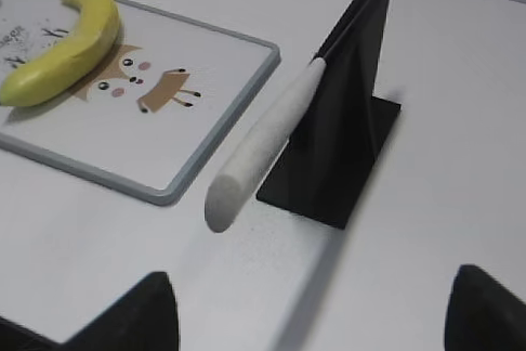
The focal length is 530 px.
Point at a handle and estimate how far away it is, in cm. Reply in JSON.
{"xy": [236, 182], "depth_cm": 26.3}
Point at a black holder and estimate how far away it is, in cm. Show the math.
Location: (317, 177)
Endpoints: (301, 215), (386, 18)
Apparent size = √((386 − 301)² + (215 − 18)²) = 215 px
Physical size ≈ 17.7 cm
Distance = focal length × physical size / apparent size = 530 × 17.7 / 215 = 43.6 cm
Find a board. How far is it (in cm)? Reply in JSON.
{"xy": [140, 126], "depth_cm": 47.1}
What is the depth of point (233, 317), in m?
0.371
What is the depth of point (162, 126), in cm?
47.2
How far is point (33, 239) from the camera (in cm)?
40.1
